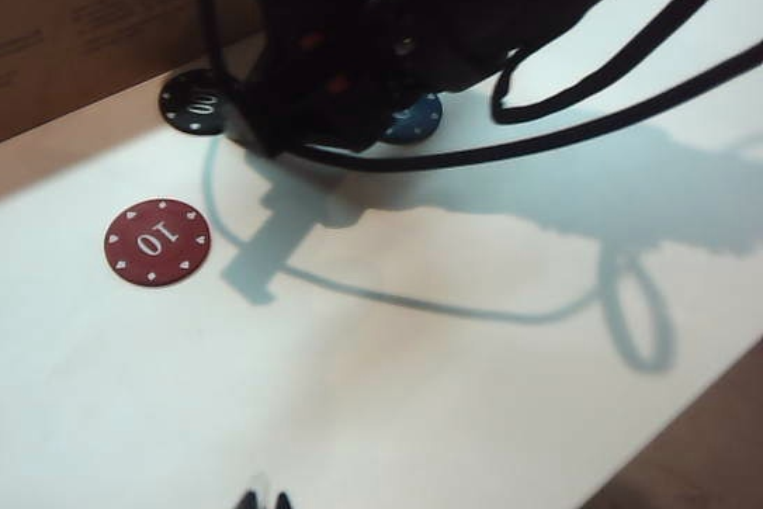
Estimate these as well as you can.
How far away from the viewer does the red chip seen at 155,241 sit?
238mm.
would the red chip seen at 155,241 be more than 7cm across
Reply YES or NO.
NO.
